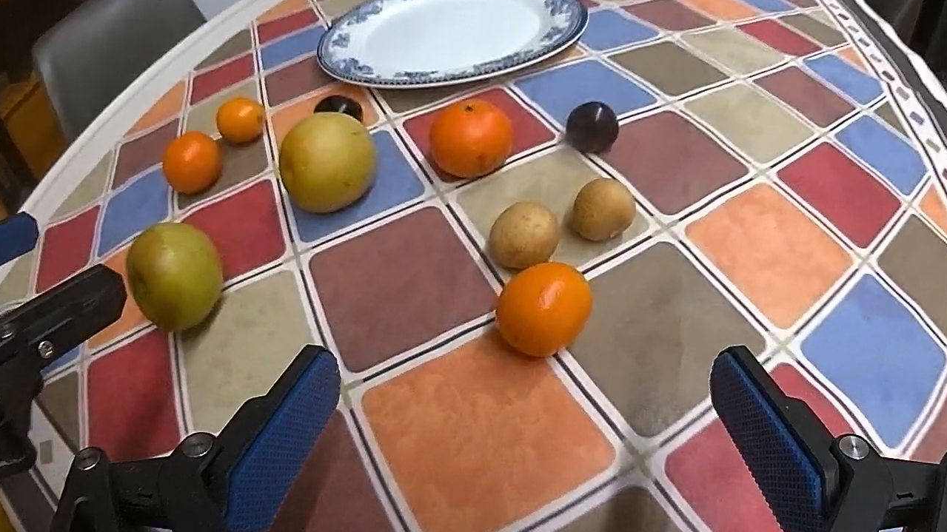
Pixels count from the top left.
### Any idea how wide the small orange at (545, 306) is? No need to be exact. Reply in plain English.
The span of the small orange at (545, 306) from edge to edge is 3 centimeters.

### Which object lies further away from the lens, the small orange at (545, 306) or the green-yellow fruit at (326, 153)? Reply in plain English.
Checking the small orange at (545, 306) against the green-yellow fruit at (326, 153), the farther from the camera turns out to be the green-yellow fruit.

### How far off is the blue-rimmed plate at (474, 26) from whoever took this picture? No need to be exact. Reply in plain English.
The blue-rimmed plate at (474, 26) lies at roughly 35 centimeters from the camera.

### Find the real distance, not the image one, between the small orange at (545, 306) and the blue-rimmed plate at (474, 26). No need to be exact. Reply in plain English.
The distance of the small orange at (545, 306) from the blue-rimmed plate at (474, 26) is about 28 centimeters.

